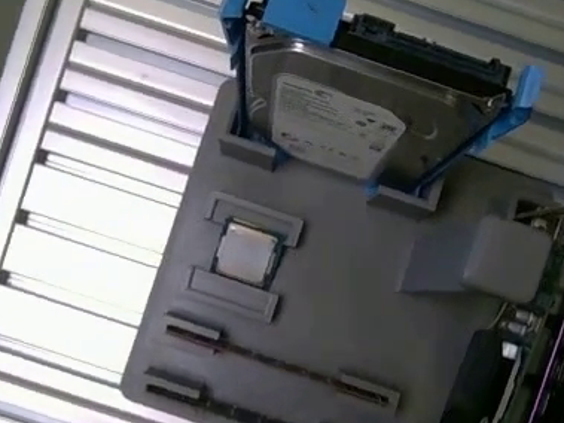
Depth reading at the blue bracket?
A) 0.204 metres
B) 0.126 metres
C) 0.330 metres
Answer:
A
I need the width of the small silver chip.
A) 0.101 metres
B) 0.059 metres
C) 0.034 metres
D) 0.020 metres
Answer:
C
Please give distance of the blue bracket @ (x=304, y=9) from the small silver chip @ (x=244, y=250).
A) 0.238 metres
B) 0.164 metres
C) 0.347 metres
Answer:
B
